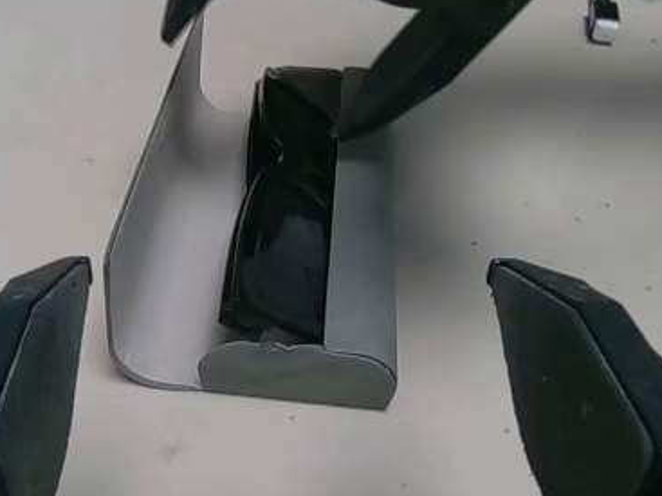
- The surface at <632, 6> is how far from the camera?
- about 16 in
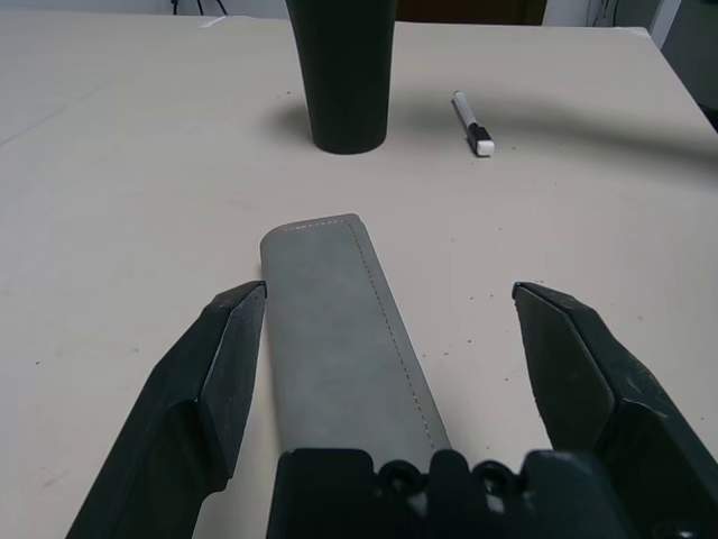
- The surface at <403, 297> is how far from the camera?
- about 9 in
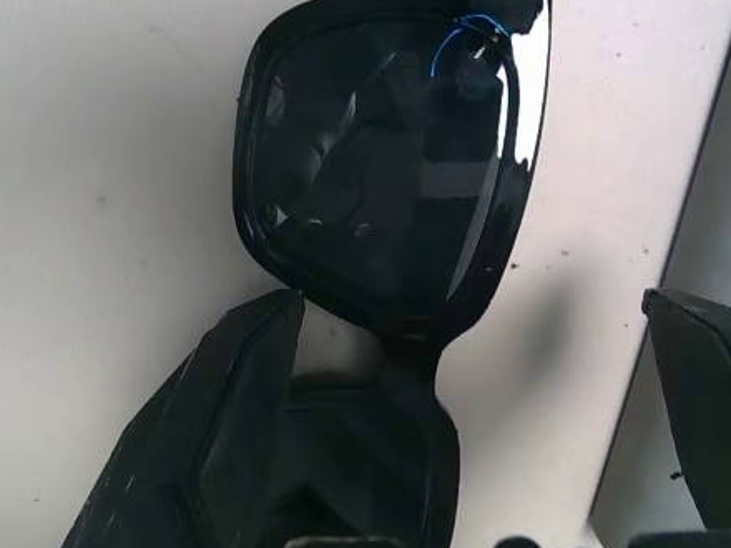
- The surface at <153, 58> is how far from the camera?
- about 4 in
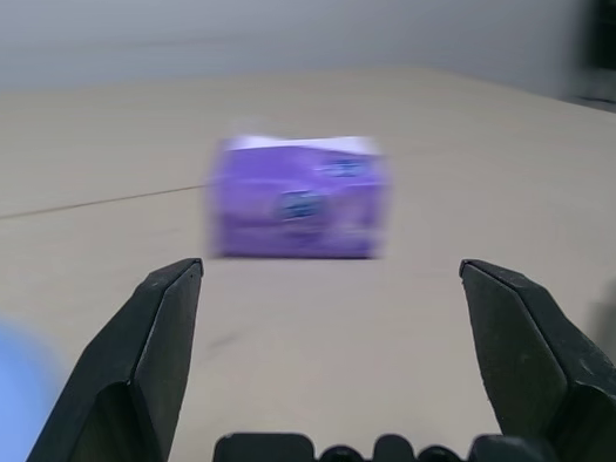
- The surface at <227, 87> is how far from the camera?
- about 37 in
